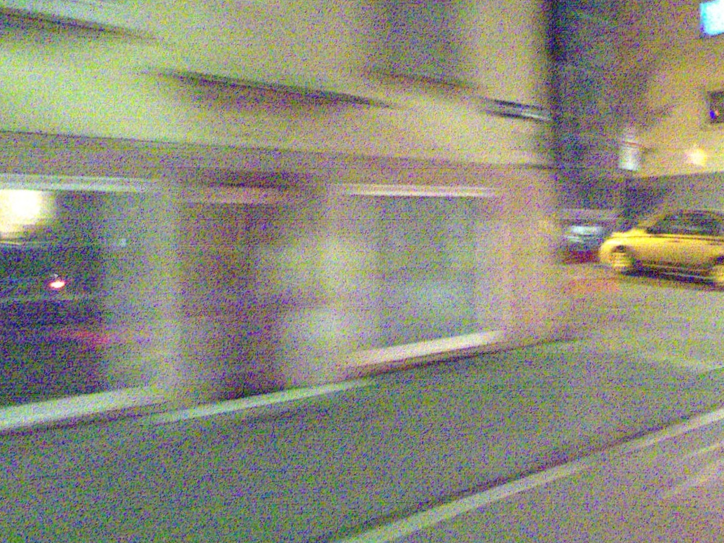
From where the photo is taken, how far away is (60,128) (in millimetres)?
5152

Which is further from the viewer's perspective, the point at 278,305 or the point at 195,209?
the point at 278,305

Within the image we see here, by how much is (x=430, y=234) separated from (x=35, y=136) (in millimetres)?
3665

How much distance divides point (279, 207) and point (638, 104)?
2004 cm

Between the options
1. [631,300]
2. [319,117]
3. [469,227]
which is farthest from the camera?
[631,300]

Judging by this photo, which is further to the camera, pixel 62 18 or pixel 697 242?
pixel 697 242

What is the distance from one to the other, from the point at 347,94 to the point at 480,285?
2.79m

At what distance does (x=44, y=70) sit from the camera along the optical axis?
5.07m

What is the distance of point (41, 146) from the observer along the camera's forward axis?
5038 millimetres

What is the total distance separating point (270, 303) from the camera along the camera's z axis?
6.62 meters

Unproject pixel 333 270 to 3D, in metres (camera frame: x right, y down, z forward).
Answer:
(-0.24, -0.02, 6.39)

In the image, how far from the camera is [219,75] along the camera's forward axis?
5128mm

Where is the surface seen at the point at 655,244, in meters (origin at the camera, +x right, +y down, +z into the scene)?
(6.24, -0.54, 14.20)

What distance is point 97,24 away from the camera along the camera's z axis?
5217 millimetres

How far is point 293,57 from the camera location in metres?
6.12

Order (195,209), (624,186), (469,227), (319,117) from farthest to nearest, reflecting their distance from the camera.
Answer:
(624,186)
(469,227)
(319,117)
(195,209)

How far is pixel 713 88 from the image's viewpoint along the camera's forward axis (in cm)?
2114

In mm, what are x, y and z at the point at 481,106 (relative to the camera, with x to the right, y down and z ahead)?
(1310, -1730, 7415)

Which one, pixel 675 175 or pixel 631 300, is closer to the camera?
pixel 631 300

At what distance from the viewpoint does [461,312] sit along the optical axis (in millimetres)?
7381

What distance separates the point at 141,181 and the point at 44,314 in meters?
1.11

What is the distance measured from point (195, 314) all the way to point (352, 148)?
78.1 inches

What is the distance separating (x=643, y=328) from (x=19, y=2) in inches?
290
